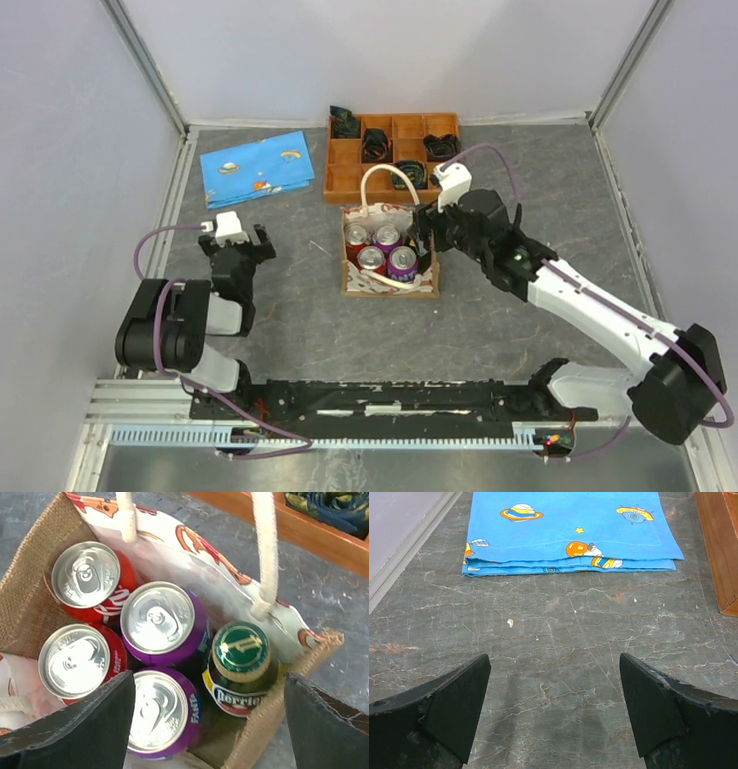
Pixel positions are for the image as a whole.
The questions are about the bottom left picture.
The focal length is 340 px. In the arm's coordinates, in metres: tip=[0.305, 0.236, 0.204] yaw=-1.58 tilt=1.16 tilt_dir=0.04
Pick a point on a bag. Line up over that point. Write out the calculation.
Bag: pixel (25, 601)
Spot straight below the gripper: (220, 701)
Error right in the image ≈ -0.140 m
Error up in the image ≈ 0.072 m
Image right, in the arm's axes = (cos(yaw), sin(yaw)) = (cos(-1.58), sin(-1.58)) = (-0.009, -1.000)
Image up, in the arm's axes = (-sin(yaw), cos(yaw)) = (1.000, -0.009)
Move = error right · image right + error up · image up = -0.140 · (-0.009, -1.000) + 0.072 · (1.000, -0.009) = (0.073, 0.139) m
Goal = tip + move = (0.305, 0.236) + (0.073, 0.139) = (0.378, 0.375) m
Distance to move = √(0.073² + 0.139²) = 0.157 m
Lined up to begin with (within 0.02 m)? 0.157 ≥ 0.02, so no
